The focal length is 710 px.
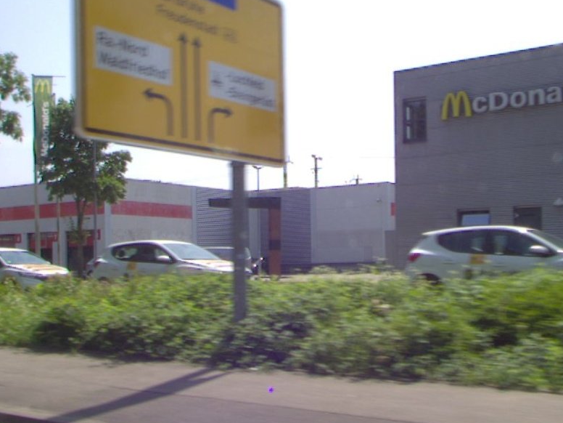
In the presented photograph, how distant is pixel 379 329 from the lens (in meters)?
8.95

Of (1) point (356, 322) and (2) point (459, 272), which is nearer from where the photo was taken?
(1) point (356, 322)

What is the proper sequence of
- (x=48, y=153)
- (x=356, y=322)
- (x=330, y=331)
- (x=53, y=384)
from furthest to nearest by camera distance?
(x=48, y=153) > (x=356, y=322) > (x=330, y=331) > (x=53, y=384)

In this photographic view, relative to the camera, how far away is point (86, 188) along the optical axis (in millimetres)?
32364

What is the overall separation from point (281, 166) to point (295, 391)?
11.9ft

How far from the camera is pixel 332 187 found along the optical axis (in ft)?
195

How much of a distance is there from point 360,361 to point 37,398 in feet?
12.3

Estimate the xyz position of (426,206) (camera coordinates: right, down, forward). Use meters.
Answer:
(5.53, -0.19, 27.07)

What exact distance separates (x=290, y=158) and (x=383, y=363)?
11.1ft

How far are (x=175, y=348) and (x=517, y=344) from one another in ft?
15.2

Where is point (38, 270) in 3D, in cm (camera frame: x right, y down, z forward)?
(-637, 149, 1866)

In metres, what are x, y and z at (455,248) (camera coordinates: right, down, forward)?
(3.08, 0.64, 12.56)

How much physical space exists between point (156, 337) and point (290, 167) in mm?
3051

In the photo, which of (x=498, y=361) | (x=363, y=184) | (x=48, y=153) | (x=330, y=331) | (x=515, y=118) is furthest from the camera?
(x=363, y=184)

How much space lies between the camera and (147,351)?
9.98 m

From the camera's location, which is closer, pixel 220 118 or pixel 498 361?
pixel 498 361

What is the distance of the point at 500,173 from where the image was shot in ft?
83.8

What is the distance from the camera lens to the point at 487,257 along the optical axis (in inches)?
472

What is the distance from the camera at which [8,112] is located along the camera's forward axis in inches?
916

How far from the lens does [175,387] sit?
318 inches

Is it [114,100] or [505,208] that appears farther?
[505,208]

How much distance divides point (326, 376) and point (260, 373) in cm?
87

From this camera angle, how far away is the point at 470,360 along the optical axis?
25.8 ft
